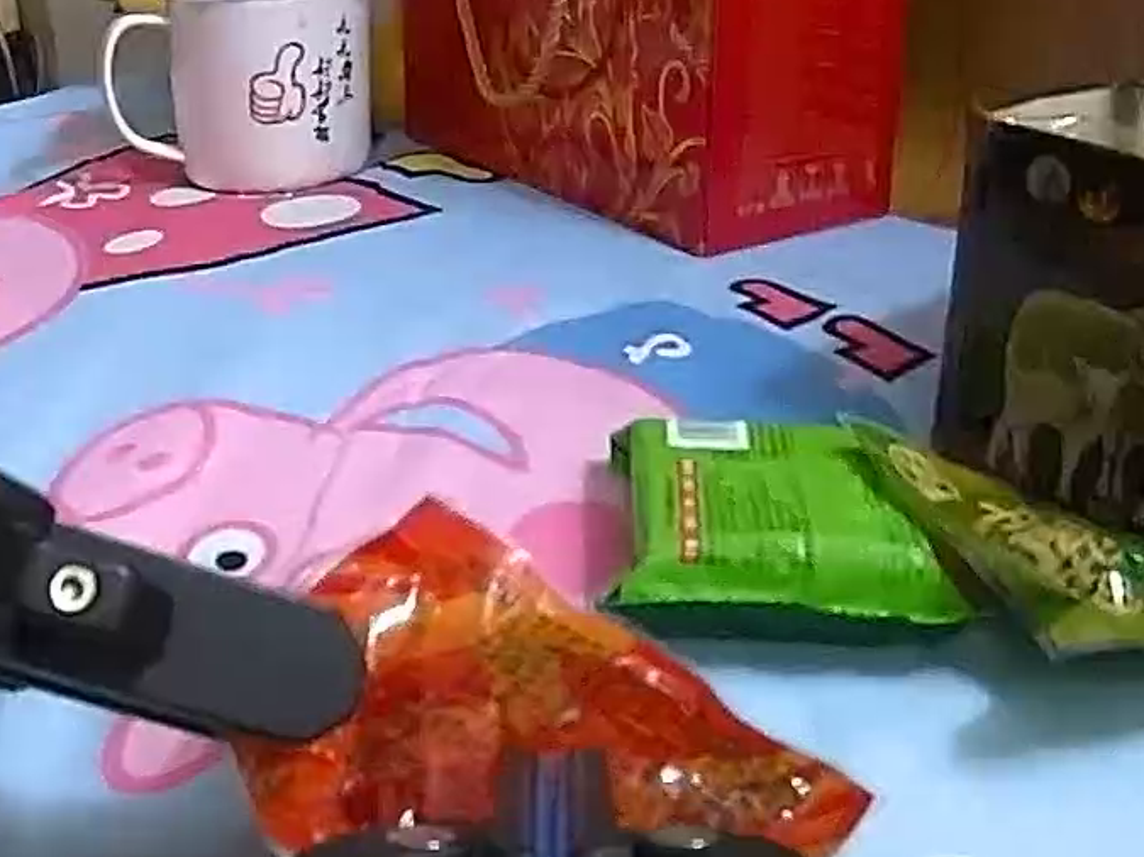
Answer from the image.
<question>How far is it from the red cardboard box at <710, 93> over to the dark green snack packet at <758, 529>?</question>
<answer>approx. 219 millimeters</answer>
<question>Quick check: width of the dark green snack packet at <758, 529>?</question>
<answer>approx. 56 millimeters</answer>
<question>How far away from the viewer does the red cardboard box sit?</question>
<answer>approx. 406 millimeters</answer>
